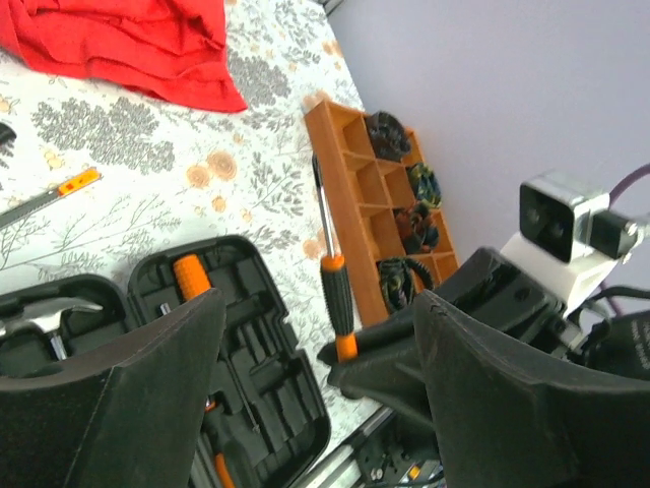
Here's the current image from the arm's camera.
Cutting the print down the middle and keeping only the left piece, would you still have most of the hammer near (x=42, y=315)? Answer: yes
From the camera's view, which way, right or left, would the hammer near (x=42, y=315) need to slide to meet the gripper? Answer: right
